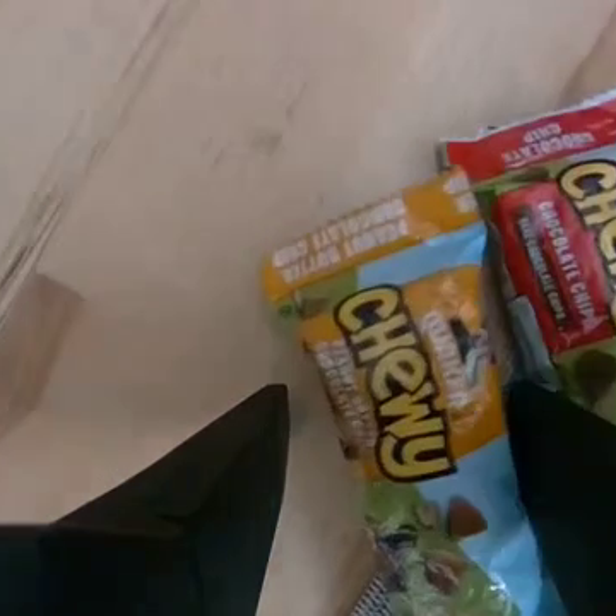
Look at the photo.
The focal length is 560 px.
Exchanging the orange-ended Chewy bar seen at [397, 402] with the red-ended Chewy bar seen at [611, 308], does the orange-ended Chewy bar seen at [397, 402] travel toward the image's left or right side?
=> right
With y measured downward from the top of the image, whose center has the lower y number, the red-ended Chewy bar seen at [611, 308] or the orange-ended Chewy bar seen at [397, 402]?
=> the red-ended Chewy bar
Interpolating halfway from the orange-ended Chewy bar seen at [397, 402] toward the red-ended Chewy bar seen at [611, 308], is the new point to the left or right of where you started?
=> right
